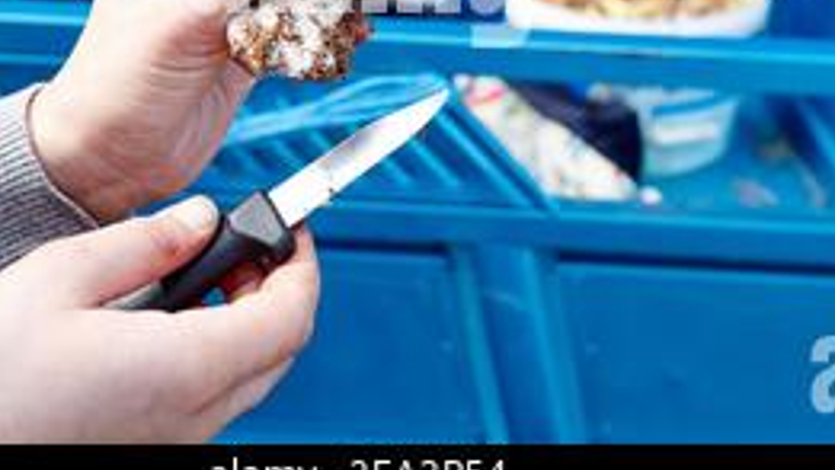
> Please determine how far apart the white bowl at [647, 27] and the spot at [513, 321] are. Tell me briefly.
Somewhere around 0.57 meters.
> Please determine how far apart the spot at [667, 305] and the spot at [481, 337] are. Tell me briefly.
Somewhere around 0.15 meters.
> depth from camera for the white bowl at [647, 27]
Tell me briefly.
I'd say 2.26 meters.
> At what distance from the camera does the spot at [219, 353] appear? Tell me briefly.
It's about 1.19 meters away.
